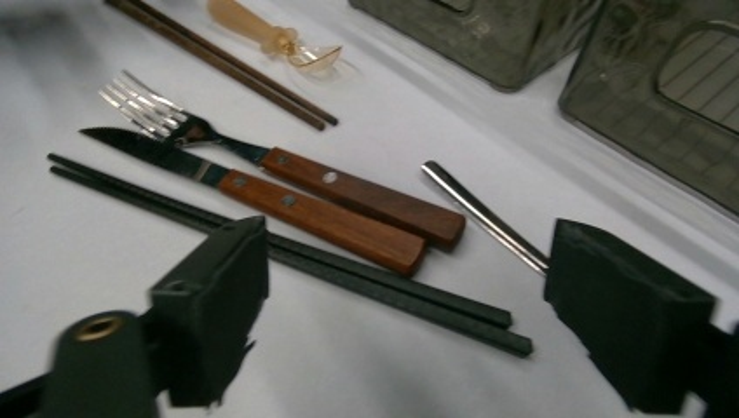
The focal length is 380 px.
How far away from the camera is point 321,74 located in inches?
8.96

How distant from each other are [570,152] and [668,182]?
41 mm

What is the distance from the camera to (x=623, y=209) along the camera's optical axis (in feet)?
0.522

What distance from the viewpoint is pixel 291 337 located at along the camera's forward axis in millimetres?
139

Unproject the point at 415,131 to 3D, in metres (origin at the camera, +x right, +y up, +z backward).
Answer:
(0.024, 0.040, -0.194)

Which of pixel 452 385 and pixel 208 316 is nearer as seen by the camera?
pixel 208 316

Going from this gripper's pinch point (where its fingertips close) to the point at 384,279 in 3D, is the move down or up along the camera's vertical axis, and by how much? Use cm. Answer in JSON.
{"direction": "down", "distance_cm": 2.0}

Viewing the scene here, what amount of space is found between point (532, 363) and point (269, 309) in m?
0.096

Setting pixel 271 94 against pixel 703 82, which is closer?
pixel 703 82

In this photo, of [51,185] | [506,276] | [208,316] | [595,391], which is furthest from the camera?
[51,185]

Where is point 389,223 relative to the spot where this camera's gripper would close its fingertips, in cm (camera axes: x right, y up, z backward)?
(0.0, 0.0, -4.3)

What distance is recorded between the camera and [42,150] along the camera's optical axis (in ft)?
0.682

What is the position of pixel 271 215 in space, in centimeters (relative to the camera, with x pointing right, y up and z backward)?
(-4.3, -0.3, -16.5)

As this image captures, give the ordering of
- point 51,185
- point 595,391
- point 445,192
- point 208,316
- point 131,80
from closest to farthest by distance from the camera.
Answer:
point 208,316 < point 595,391 < point 445,192 < point 51,185 < point 131,80

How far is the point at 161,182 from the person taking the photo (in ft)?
0.615

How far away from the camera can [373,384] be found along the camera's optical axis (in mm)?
127

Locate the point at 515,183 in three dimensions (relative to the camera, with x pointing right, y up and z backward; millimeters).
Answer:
(66, 11, -170)

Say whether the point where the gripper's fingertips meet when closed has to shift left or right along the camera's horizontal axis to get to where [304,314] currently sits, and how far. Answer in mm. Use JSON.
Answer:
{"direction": "left", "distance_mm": 33}

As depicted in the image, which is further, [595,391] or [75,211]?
[75,211]

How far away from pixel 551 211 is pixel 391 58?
0.133 metres

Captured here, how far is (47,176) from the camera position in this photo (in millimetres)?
196

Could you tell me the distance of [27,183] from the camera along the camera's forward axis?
0.637ft

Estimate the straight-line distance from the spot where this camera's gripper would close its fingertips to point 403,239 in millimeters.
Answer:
34

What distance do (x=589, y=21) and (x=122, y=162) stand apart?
26.4 cm

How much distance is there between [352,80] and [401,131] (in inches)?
2.02

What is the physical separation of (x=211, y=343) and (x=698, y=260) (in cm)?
17.2

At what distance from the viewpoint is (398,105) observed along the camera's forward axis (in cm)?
20.7
